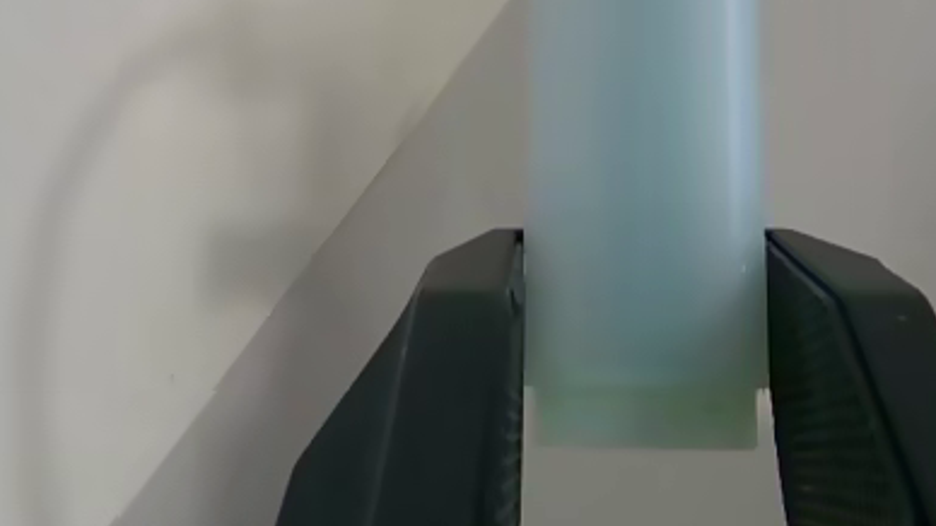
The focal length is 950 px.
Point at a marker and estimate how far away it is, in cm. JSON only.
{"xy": [640, 78], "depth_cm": 9.4}
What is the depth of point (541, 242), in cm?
9.4
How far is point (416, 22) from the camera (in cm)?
19.3
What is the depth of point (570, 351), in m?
0.093
